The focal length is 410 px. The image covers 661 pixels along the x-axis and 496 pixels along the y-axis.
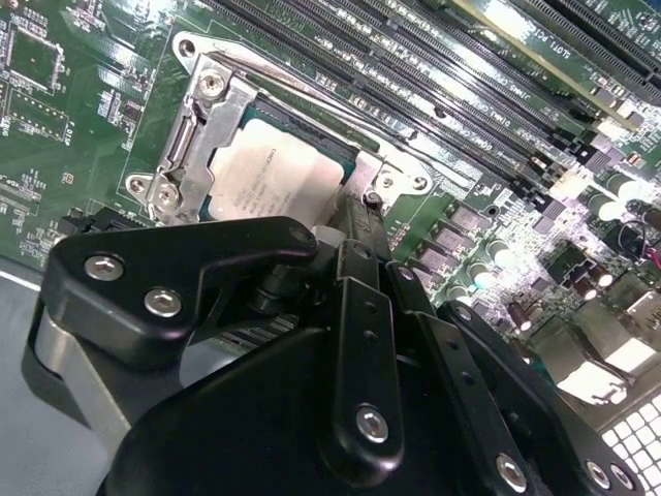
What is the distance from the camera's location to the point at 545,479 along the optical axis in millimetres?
82

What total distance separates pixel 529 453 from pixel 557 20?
0.124 meters

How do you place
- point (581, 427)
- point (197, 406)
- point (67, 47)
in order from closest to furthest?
1. point (197, 406)
2. point (581, 427)
3. point (67, 47)

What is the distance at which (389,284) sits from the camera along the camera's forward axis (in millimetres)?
120

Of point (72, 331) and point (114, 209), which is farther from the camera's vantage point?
point (114, 209)

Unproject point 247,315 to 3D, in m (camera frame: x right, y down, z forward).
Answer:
(-0.021, 0.018, 0.105)

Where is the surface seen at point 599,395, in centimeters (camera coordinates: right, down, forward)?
(11.3, 6.3, 16.9)

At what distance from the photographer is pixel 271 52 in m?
0.135

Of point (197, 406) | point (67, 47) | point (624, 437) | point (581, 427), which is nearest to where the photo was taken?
point (197, 406)

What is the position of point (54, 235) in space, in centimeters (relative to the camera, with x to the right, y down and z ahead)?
(-11.8, -0.5, 17.3)

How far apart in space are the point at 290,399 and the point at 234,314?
0.128 feet

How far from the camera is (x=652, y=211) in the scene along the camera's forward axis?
6.26 inches

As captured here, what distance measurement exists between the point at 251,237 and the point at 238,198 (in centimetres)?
5.8

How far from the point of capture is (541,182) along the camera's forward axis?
144 millimetres

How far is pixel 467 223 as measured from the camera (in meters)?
0.157

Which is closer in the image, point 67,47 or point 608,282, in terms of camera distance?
point 67,47

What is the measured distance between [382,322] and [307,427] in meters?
0.031

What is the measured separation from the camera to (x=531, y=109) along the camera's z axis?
0.460 feet

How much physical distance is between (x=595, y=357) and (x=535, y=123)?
98mm

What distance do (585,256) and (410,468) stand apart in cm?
13.3

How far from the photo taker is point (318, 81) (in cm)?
13.9

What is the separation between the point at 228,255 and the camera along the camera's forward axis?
0.295 feet

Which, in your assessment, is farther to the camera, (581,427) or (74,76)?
(74,76)
